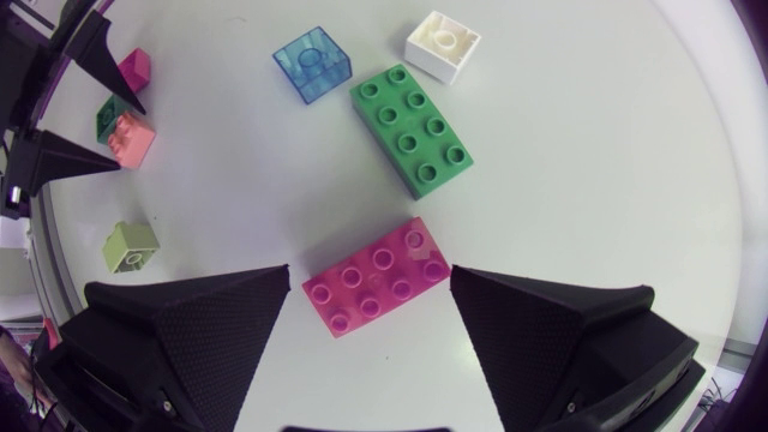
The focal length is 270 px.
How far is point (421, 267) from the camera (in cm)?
11.9
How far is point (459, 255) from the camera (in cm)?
13.7
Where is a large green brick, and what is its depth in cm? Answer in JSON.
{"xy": [412, 130], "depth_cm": 12.4}
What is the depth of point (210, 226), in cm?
14.1
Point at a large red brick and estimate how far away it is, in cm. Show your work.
Pixel: (375, 292)
Edge pixels: (318, 314), (436, 244)
Apparent span = sqrt((436 - 318)^2 + (314 - 244)^2) = 137 px
Real span: about 6.3 cm
Depth = focal length * real span / apparent span = 270 * 6.3 / 137 = 12.4 cm
